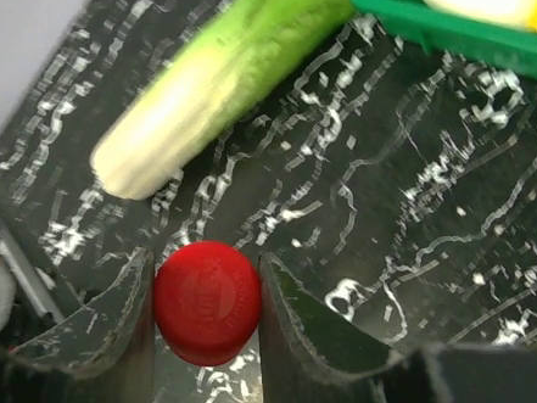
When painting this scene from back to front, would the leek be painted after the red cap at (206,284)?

no

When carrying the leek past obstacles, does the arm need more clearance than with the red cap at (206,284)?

yes

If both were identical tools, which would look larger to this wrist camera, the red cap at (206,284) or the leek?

the red cap

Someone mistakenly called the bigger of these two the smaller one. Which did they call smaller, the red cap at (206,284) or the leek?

the leek

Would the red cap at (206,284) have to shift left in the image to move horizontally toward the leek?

no

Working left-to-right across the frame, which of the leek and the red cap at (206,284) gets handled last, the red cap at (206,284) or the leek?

the leek

